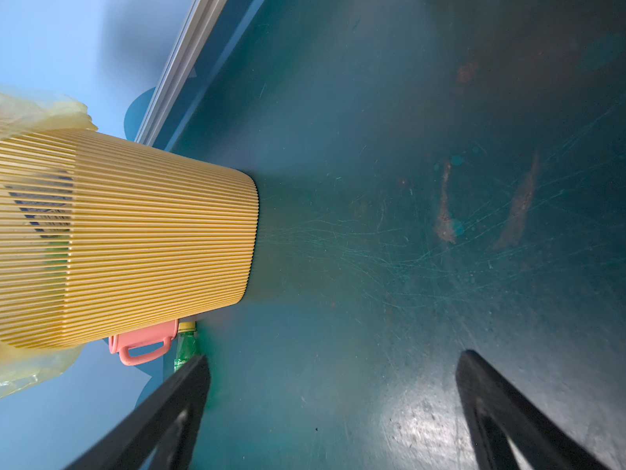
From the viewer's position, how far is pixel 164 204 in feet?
0.991

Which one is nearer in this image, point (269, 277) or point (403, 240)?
point (403, 240)

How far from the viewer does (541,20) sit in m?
0.148

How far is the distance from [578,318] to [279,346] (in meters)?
0.291

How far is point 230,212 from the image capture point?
35.9 centimetres

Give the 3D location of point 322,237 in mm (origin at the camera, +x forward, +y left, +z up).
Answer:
(291, -12, -1)

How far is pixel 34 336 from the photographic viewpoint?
0.260 m

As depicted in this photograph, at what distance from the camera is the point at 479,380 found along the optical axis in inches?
3.25

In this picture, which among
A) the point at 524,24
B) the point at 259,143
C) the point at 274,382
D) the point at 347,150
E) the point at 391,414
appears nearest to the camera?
the point at 524,24

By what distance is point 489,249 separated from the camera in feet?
0.562

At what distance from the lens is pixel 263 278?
378 millimetres

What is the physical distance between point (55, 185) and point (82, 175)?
0.021 meters

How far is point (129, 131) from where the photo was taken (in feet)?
2.192

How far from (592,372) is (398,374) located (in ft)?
0.393

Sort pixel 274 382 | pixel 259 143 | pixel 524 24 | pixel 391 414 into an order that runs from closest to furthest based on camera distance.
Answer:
pixel 524 24, pixel 391 414, pixel 274 382, pixel 259 143

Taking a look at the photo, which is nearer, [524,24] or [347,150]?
[524,24]

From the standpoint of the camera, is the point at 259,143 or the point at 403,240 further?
the point at 259,143

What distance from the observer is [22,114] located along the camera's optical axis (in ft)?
0.790

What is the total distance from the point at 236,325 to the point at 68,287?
8.70 inches

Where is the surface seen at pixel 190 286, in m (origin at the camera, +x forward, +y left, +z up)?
(0.347, 0.153, -0.059)

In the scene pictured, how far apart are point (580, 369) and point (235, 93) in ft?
1.713

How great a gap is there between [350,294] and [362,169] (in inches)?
4.48

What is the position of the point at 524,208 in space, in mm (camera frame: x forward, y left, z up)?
(157, -131, 16)
